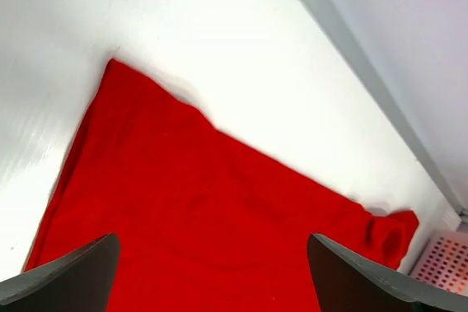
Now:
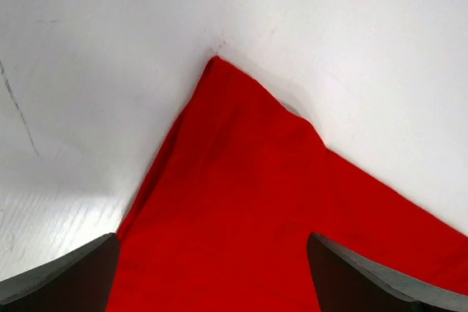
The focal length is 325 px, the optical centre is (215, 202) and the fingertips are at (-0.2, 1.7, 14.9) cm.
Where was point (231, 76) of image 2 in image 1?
[127, 75]
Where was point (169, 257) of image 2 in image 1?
[96, 232]
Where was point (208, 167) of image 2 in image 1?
[119, 151]
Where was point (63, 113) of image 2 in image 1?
out of view
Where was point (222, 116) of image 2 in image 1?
[125, 107]
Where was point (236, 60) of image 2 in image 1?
[130, 61]
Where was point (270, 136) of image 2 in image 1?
[167, 121]
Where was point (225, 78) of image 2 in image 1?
[122, 76]
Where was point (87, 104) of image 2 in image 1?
[5, 102]
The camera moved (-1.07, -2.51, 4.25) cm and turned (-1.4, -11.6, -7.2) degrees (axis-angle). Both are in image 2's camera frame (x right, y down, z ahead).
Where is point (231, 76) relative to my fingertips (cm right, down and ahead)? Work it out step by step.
Same point in image 1: (127, 75)
Lens distortion: small, but the shift is too small to rely on once the turn is undone
Depth ≈ 15.8 cm
Right of the camera = (x - centre x) × depth / focal length = (231 - 215) × 15.8 / 325 = 0.8 cm
Down from the camera = (y - centre y) × depth / focal length = (76 - 202) × 15.8 / 325 = -6.1 cm
From the fingertips = (right, down, depth) - fingertips = (0.8, -6.1, 15.8) - (-0.2, 1.7, 14.9) = (1.0, -7.8, 0.9) cm
Between the fingers? no
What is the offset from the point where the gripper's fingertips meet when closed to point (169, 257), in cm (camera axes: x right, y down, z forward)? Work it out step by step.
Same point in image 1: (96, 232)
Lens distortion: small
Without the rotation = (96, 232) rotated by (1.4, 11.6, 7.2) degrees = (164, 212)
Disparity in y = 212 - 257 = -45 px
Pixels from centre = 212 - 202 = 10 px
Depth = (focal length × move down - pixels from centre × move ahead) / disparity = (325 × (-2.51) - 10 × 4.25) / (-45) = (-815.75 - 42.5) / (-45) = -858.25 / (-45) = 19.1 cm
Right of the camera = (x - centre x) × depth / focal length = (169 - 215) × 19.1 / 325 = -2.7 cm
Down from the camera = (y - centre y) × depth / focal length = (257 - 202) × 19.1 / 325 = 3.2 cm
From the fingertips = (right, down, depth) - fingertips = (-2.7, 3.2, 19.1) - (-0.2, 1.7, 14.9) = (-2.5, 1.5, 4.2) cm
Between the fingers? no
